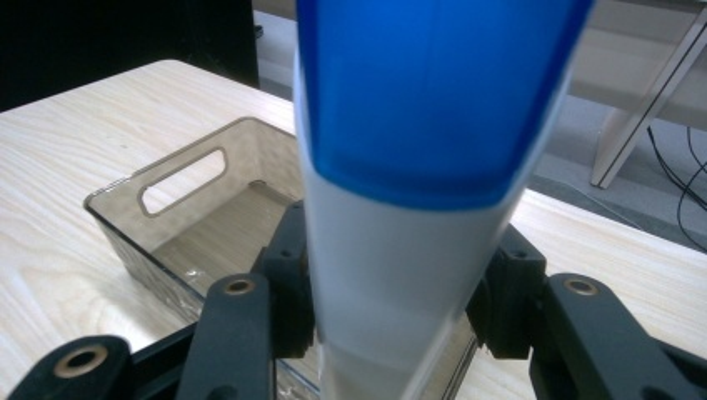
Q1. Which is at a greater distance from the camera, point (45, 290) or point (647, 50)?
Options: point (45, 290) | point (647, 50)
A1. point (647, 50)

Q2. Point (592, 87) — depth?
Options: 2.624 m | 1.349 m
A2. 1.349 m

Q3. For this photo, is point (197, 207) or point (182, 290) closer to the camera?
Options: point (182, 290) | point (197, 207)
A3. point (182, 290)

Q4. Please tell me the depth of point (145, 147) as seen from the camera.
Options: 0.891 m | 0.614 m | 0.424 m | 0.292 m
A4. 0.424 m

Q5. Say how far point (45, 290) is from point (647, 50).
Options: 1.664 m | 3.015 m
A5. 1.664 m

